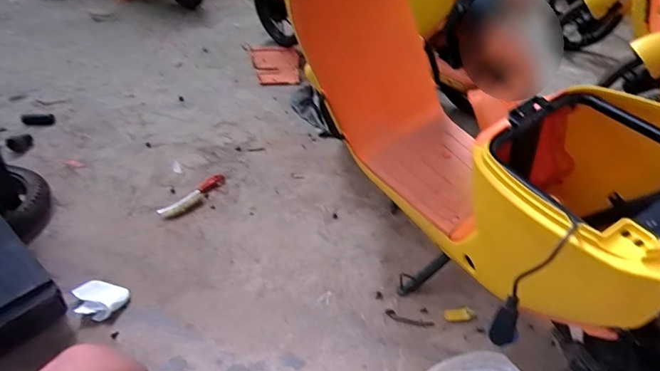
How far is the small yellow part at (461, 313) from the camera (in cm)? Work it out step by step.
Opposite edges: (443, 315), (474, 313)
True size ≈ 7.7 cm
Apparent size = √((474 − 443)² + (315 − 313)²) = 31 px
Focal length ≈ 430 px
Depth = focal length × true size / apparent size = 430 × 7.7 / 31 = 106.8 cm
